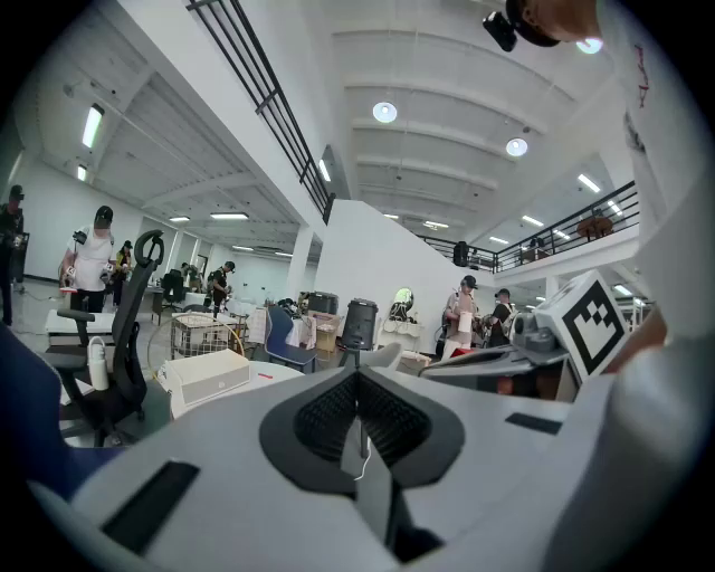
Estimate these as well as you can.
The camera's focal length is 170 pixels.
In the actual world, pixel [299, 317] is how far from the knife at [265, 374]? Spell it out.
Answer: Five feet.
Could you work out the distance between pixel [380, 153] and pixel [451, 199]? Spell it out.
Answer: Twelve feet.
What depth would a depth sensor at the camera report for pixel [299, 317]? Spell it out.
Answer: Seven feet.
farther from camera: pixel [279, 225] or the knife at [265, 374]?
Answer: Pixel [279, 225].
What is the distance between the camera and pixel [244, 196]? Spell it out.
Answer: Nine feet.
